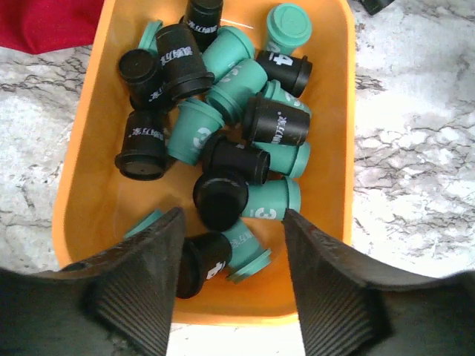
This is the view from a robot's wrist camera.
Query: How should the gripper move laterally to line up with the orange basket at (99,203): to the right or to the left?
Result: left
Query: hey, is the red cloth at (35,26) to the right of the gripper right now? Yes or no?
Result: no
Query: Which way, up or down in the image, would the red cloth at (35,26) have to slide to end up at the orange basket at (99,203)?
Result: down
